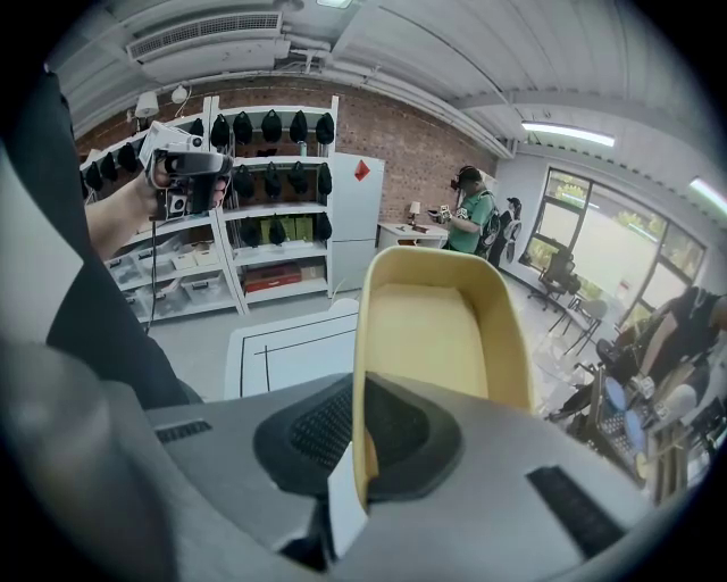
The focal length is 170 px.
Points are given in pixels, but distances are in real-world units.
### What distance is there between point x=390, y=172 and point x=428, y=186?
0.77m.

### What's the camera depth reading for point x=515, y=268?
3.04m.

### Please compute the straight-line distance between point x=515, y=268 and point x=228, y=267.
4.93m.

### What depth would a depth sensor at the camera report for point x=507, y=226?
2.97m.

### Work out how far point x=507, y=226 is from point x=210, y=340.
5.24m.

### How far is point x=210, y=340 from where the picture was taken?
1.26m.

